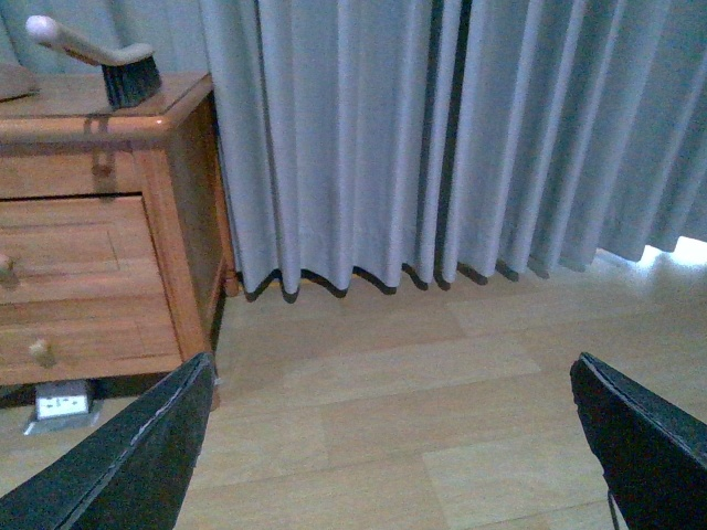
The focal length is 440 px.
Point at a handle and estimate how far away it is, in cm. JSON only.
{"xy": [40, 350], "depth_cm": 62.2}
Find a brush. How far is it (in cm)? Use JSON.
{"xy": [130, 76], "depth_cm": 59.4}
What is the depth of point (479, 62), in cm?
82.4
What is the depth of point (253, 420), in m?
0.781
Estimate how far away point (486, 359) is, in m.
0.912
